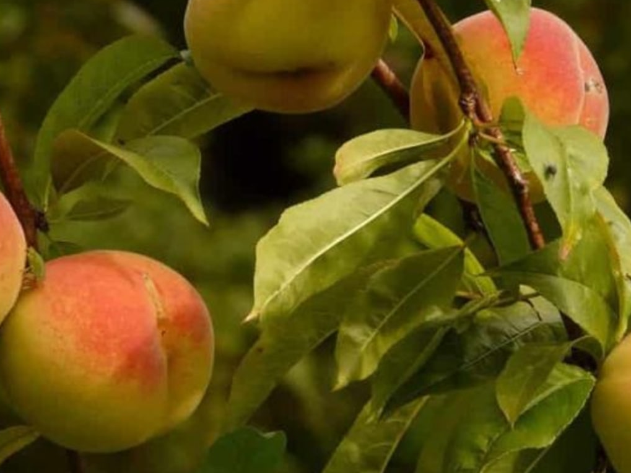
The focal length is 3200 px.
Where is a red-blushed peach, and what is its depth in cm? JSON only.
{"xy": [105, 351], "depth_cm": 104.2}
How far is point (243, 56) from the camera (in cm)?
105.4
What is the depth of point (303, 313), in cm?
105.5
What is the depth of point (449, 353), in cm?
105.3
